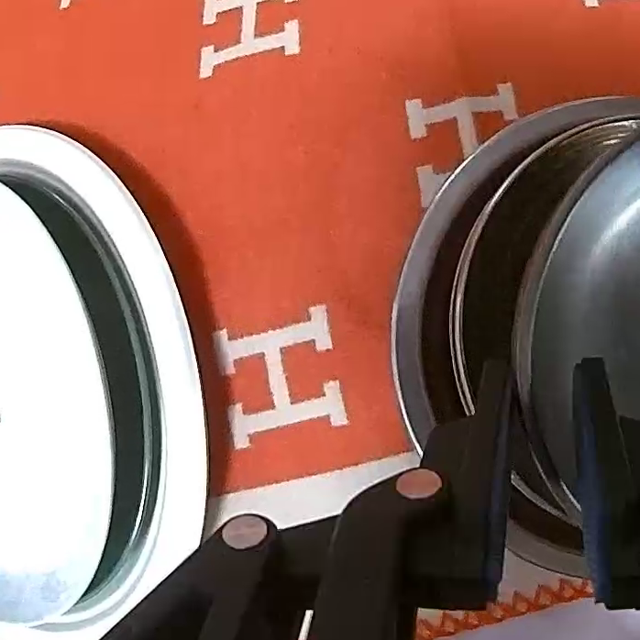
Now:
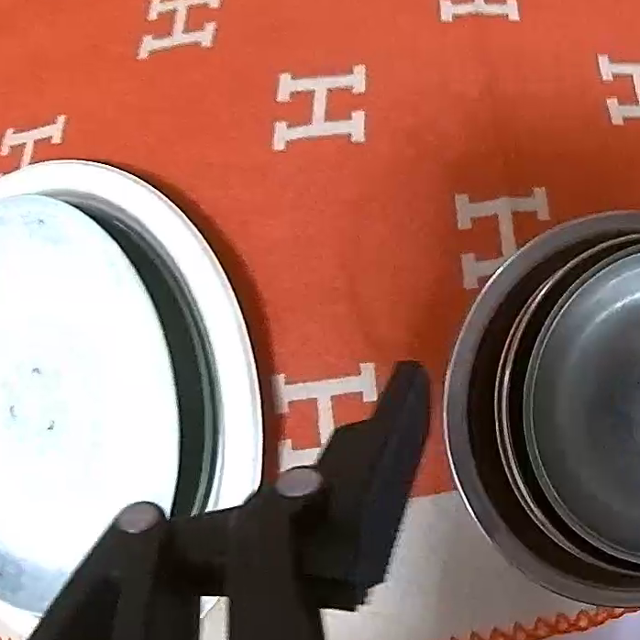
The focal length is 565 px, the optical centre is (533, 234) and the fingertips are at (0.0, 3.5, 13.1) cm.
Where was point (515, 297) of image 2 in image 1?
[468, 208]
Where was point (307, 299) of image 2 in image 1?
[246, 239]
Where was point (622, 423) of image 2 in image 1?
out of view
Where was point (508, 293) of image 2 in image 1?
[459, 204]
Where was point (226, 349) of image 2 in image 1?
[157, 310]
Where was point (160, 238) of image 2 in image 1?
[83, 197]
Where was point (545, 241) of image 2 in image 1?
[502, 138]
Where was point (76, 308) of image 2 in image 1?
[11, 288]
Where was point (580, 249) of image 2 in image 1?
[547, 144]
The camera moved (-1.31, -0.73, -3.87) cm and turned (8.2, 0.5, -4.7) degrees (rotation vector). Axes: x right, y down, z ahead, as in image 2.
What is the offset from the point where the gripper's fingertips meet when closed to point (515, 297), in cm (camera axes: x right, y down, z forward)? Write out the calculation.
Match in image 1: (468, 208)
Lens distortion: small
With the camera's turn undone = (468, 208) rotated by (-8.2, -0.5, 4.7) degrees = (462, 283)
Disparity in x = 462 - 515 = -53 px
Pixels from centre = 462 - 533 = -71 px
Depth = (focal length · move right - pixels from centre · move ahead) / disparity = (565 · (-1.31) - (-71) · (-3.87)) / (-53) = (-740.15 - 274.77) / (-53) = -1014.92 / (-53) = 19.1 cm
Right of the camera = (x - centre x) · depth / focal length = (515 - 533) · 19.1 / 565 = -0.6 cm
Down from the camera = (y - centre y) · depth / focal length = (297 - 234) · 19.1 / 565 = 2.1 cm
From the fingertips = (right, down, depth) - fingertips = (-0.6, 2.1, 19.1) - (0.0, 3.5, 13.1) = (-0.6, -1.4, 6.0) cm
Is that point where the fingertips would close? no
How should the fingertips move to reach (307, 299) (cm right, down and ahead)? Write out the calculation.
Match in image 1: (246, 239)
Lens distortion: too large to triangulate
Depth by eye ≈ 22.9 cm
Right of the camera ≈ -9.7 cm
Down from the camera ≈ 2.8 cm
From the fingertips = (right, down, depth) - fingertips = (-9.7, 2.8, 22.9) - (0.0, 3.5, 13.1) = (-9.7, -0.7, 9.8) cm
Is that point where the fingertips would close? no
